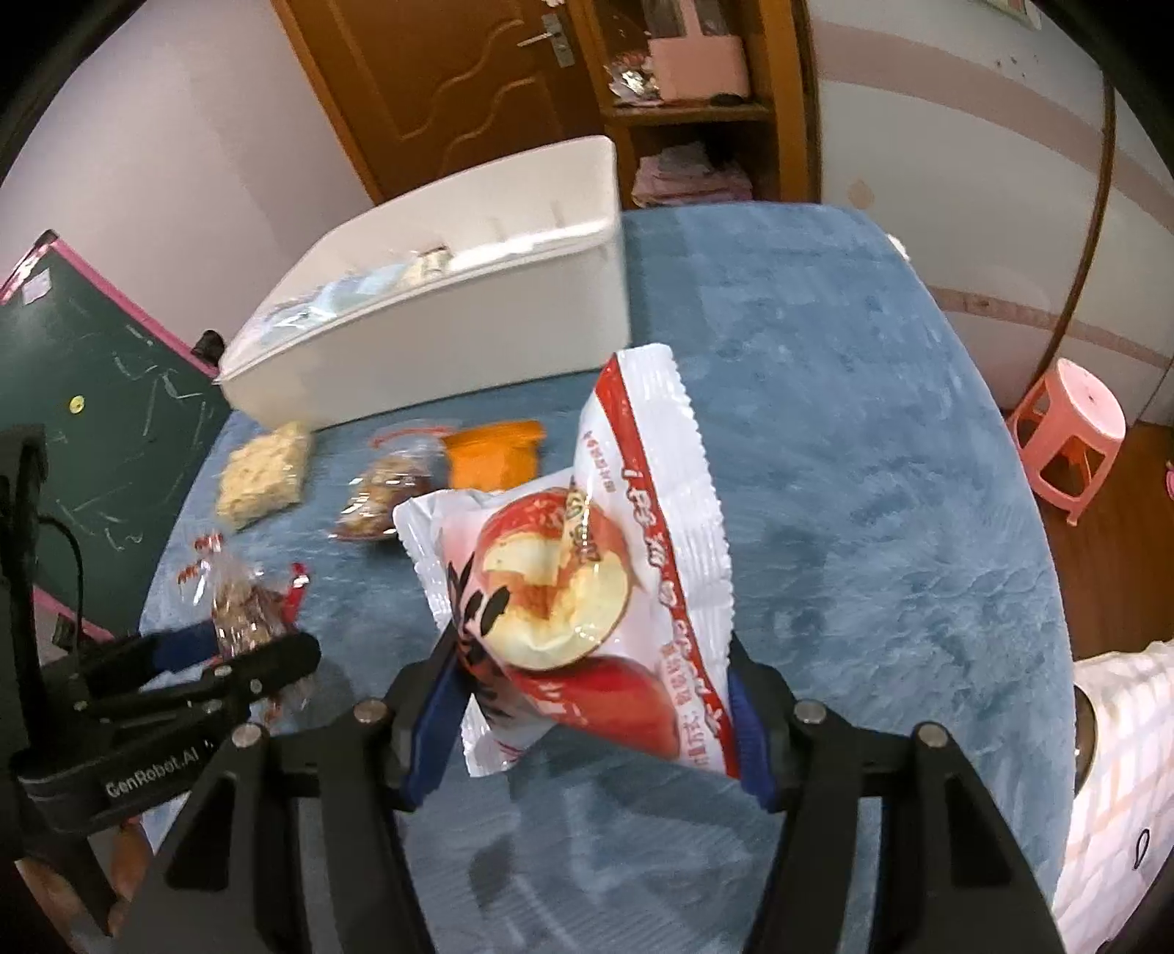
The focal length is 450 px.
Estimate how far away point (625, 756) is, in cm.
14.3
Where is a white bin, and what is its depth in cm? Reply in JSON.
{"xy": [532, 296], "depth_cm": 20.1}
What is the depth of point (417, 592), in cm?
20.0
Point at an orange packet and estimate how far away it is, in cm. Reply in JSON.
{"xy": [491, 459], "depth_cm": 20.4}
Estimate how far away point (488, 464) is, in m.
0.203
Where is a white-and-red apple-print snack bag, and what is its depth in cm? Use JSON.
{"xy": [585, 588], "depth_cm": 8.9}
